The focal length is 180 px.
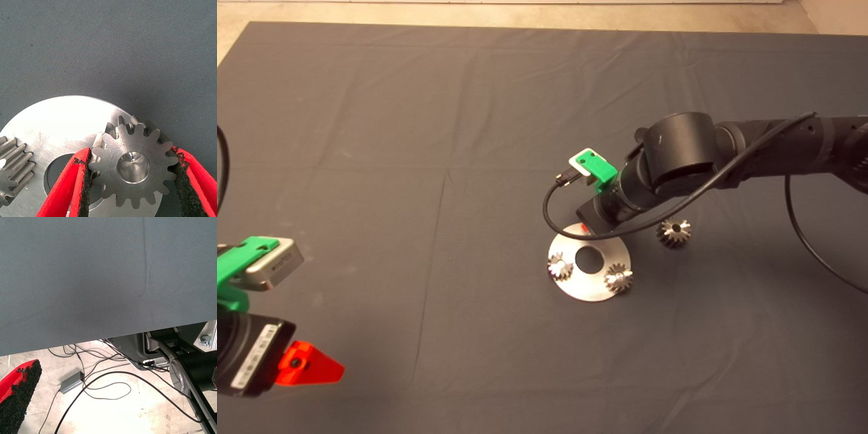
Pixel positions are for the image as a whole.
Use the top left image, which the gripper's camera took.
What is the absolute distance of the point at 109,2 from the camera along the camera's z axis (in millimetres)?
125

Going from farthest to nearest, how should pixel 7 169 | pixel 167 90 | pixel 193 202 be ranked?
pixel 167 90
pixel 7 169
pixel 193 202

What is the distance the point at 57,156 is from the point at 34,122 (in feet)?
0.101

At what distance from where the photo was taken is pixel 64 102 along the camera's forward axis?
130 millimetres

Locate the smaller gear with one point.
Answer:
(133, 167)

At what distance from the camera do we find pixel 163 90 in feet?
0.443

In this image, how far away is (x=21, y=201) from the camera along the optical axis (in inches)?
5.76

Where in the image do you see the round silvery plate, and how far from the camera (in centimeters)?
(56, 122), 13.3 centimeters

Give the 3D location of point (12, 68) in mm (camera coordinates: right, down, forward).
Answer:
(-71, -29, 134)

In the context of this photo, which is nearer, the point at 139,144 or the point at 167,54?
the point at 139,144

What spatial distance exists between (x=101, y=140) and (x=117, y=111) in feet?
0.134

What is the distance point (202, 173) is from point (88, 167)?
0.049 meters

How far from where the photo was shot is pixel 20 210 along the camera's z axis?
0.148 meters

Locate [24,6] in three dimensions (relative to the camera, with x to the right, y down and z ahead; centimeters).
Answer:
(-5.9, -7.2, 12.7)

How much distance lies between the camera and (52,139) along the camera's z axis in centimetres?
13.5

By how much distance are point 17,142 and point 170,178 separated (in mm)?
111

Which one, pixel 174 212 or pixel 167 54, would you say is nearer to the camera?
pixel 167 54

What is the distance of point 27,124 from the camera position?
0.439 feet

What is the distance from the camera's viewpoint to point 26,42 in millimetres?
131
